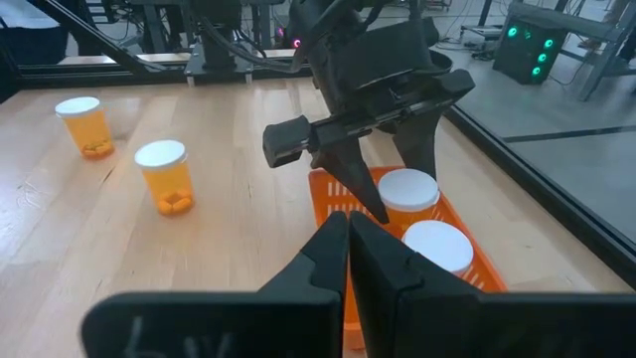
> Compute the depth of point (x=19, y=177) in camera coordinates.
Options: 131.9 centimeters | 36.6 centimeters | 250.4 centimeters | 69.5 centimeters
36.6 centimeters
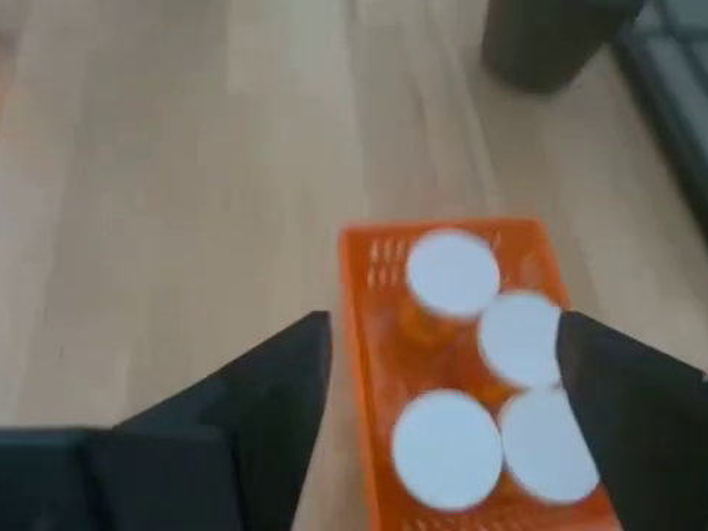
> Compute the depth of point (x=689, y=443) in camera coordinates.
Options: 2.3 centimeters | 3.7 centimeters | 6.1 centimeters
6.1 centimeters
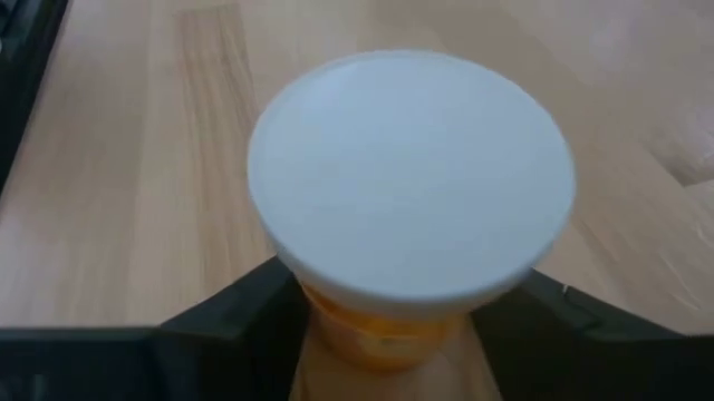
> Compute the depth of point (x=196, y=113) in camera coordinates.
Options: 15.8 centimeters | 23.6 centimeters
15.8 centimeters
